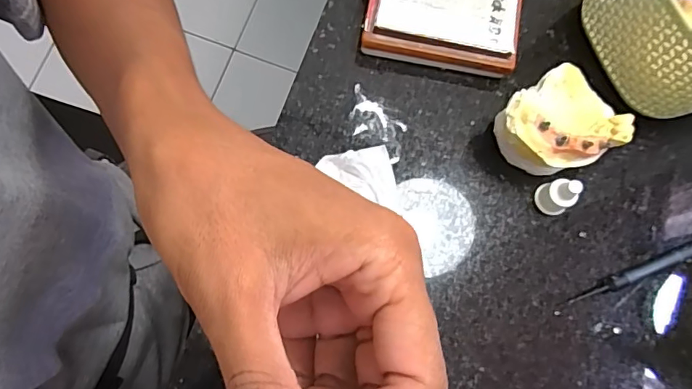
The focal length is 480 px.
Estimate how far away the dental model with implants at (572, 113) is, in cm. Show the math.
Opposite edges: (505, 161), (601, 98)
Physical size ≈ 6.9 cm
Size in pixels = √((601 − 505)² + (161 − 98)²) = 115 px
Depth = focal length × physical size ÷ size in pixels = 480 × 6.9 ÷ 115 = 28.8 cm
